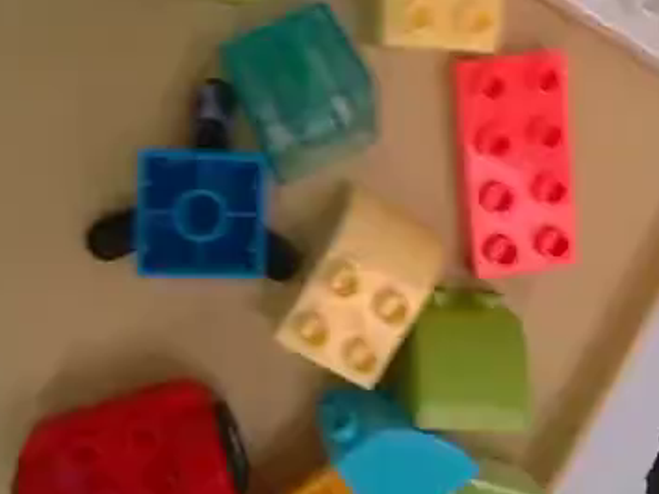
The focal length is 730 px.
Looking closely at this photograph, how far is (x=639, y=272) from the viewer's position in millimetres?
238

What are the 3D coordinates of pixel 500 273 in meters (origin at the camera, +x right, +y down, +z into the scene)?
(0.051, 0.008, 0.221)

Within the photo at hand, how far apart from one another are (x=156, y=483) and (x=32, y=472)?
0.111 feet

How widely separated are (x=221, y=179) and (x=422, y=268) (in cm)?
6.2

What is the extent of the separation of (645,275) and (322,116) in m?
0.12

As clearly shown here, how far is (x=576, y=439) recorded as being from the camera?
23.8cm

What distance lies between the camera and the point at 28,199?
7.98 inches

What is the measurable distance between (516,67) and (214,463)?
0.456 ft

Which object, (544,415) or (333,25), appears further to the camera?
(544,415)

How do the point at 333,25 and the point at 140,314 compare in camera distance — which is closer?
the point at 333,25

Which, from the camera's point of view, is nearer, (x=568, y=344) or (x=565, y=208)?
(x=565, y=208)

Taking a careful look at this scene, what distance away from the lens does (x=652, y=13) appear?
0.685ft

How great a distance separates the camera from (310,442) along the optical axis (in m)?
0.23

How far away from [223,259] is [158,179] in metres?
0.03

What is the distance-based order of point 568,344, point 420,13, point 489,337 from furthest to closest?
point 568,344
point 489,337
point 420,13

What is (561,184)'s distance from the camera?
8.48 inches

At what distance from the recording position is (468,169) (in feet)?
0.70

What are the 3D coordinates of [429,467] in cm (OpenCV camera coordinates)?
(2.8, 6.1, 20.6)

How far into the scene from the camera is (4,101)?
19.6cm

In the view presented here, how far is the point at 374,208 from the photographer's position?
8.17 inches

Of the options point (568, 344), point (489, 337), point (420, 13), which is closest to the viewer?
point (420, 13)

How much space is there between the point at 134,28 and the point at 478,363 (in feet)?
0.44

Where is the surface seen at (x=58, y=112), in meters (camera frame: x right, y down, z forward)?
(-0.076, -0.038, 0.199)
